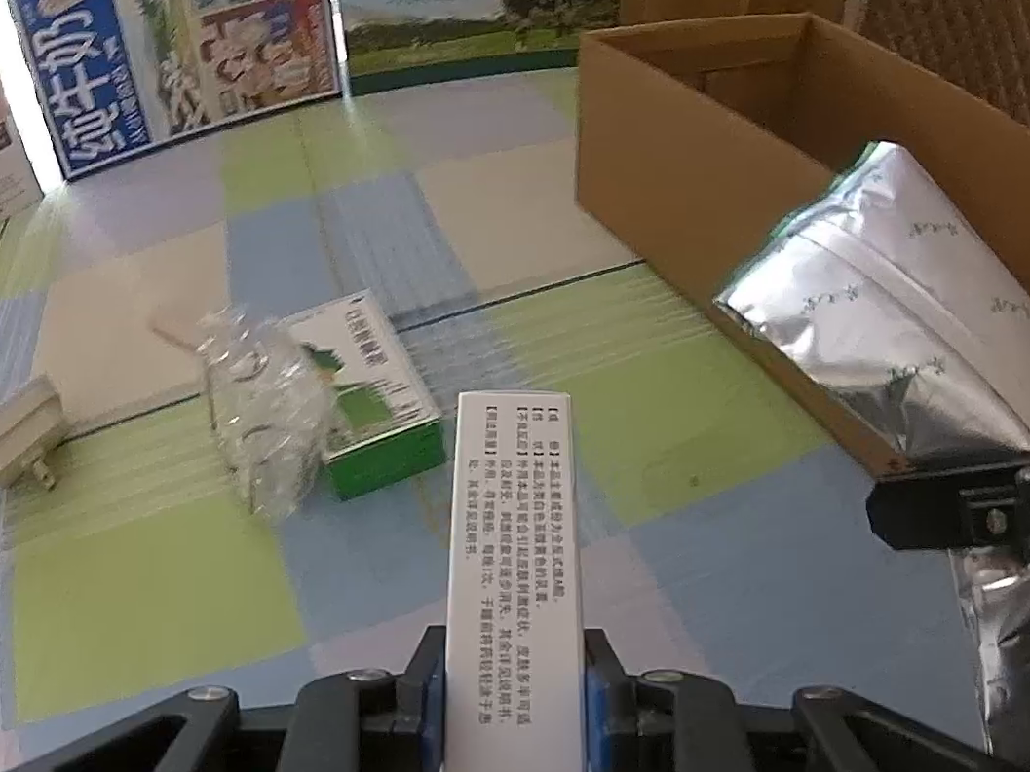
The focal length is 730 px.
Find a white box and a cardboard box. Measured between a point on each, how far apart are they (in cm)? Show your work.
White box: pixel (515, 569), depth ≈ 13.9 cm
Cardboard box: pixel (728, 170), depth ≈ 32.8 cm
Gap in the image plane ≈ 19.7 cm
Depth gap = 32.8 - 13.9 = 18.9 cm
Total distance = sqrt(gap in the image plane^2 + depth gap^2) = sqrt(19.7^2 + 18.9^2) = 27.3 cm
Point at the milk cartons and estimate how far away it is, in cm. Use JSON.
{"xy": [182, 34], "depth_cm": 48.6}
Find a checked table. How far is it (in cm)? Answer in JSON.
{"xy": [143, 608], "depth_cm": 29.2}
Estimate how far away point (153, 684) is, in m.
0.27
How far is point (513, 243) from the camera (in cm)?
45.4
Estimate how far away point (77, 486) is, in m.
0.34
